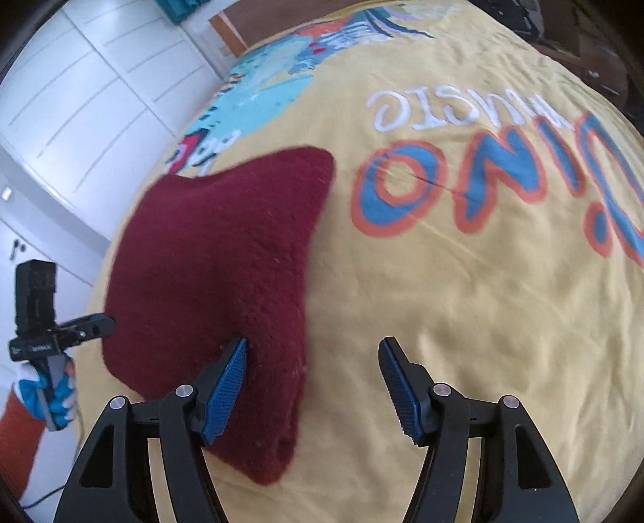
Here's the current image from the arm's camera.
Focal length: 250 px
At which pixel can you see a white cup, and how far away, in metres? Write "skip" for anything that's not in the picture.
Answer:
skip
